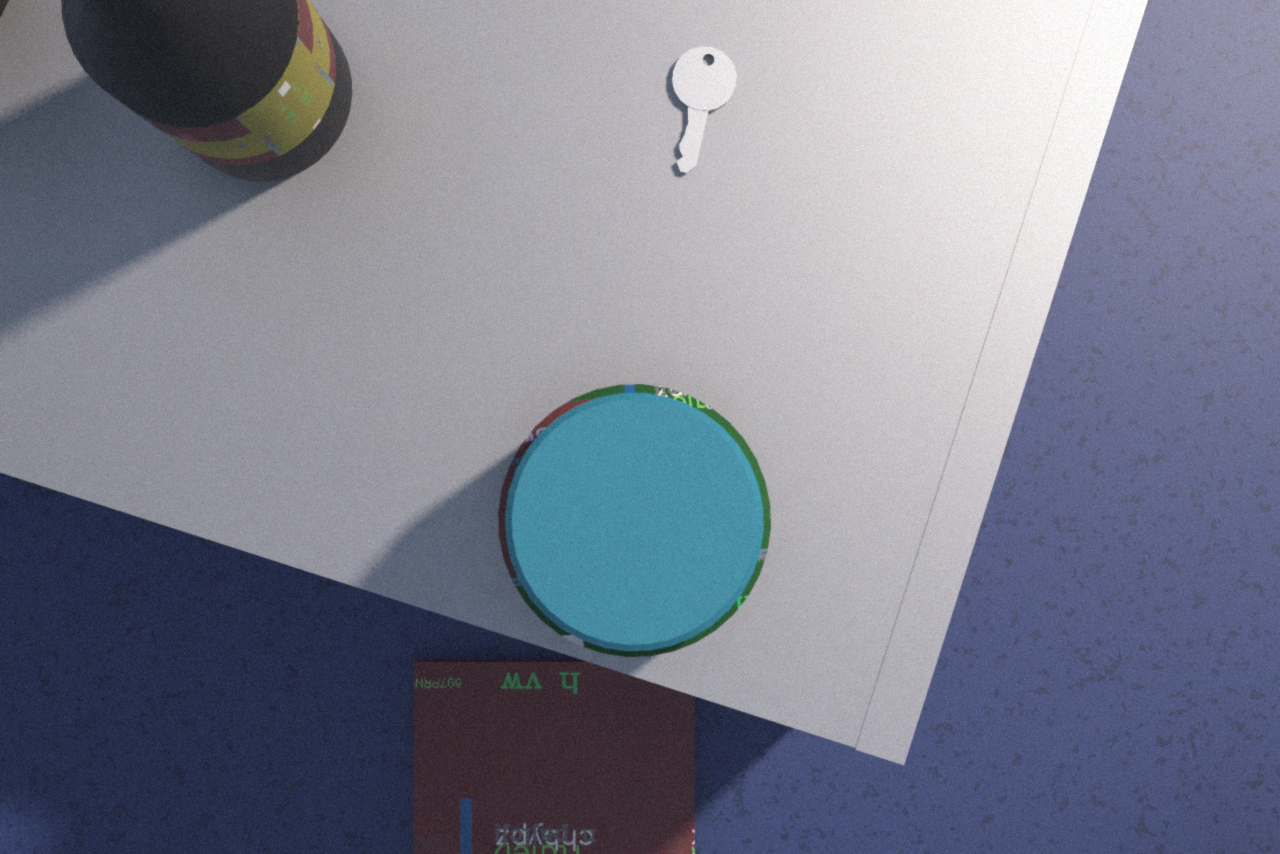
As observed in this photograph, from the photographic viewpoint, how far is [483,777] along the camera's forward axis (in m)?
0.970

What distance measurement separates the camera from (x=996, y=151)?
73.2 cm

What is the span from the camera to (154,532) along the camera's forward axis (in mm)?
985

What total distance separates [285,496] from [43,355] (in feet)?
0.302

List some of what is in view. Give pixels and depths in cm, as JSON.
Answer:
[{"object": "jar", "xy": [634, 520], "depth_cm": 63.5}]

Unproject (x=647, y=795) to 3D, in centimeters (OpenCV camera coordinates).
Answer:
(0.3, 16.0, 97.0)

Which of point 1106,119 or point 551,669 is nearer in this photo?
point 1106,119

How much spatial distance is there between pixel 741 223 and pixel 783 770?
0.335m

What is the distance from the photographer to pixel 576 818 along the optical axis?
3.181ft

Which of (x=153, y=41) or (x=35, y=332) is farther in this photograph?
(x=35, y=332)

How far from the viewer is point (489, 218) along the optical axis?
0.732 m

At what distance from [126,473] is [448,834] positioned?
0.301 m

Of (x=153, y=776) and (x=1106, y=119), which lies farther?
(x=153, y=776)

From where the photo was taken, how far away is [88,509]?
98.6cm

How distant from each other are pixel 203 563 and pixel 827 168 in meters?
0.387

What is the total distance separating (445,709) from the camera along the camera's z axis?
3.184ft

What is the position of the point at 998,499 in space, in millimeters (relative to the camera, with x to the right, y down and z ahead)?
(159, 32, 986)

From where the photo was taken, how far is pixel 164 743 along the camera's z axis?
0.983 metres
